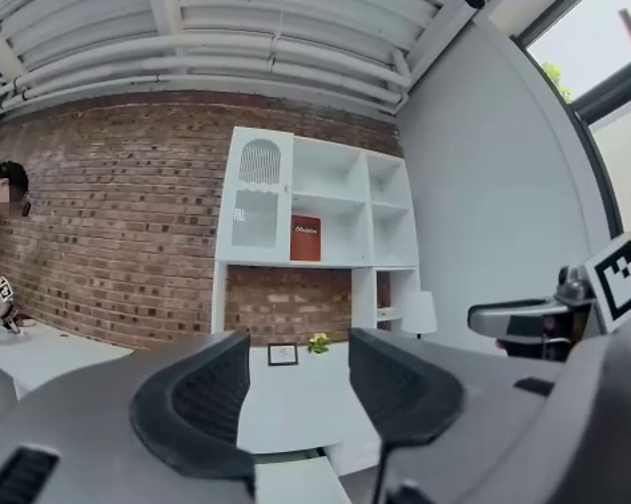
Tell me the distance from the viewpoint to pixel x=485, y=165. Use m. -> ~0.920m.
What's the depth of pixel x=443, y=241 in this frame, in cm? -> ~122.6cm.
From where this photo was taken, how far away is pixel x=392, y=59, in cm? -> ~122.6cm.
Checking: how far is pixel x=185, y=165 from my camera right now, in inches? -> ~41.2in.
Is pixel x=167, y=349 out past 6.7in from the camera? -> No.
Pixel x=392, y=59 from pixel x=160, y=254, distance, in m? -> ~2.296m.
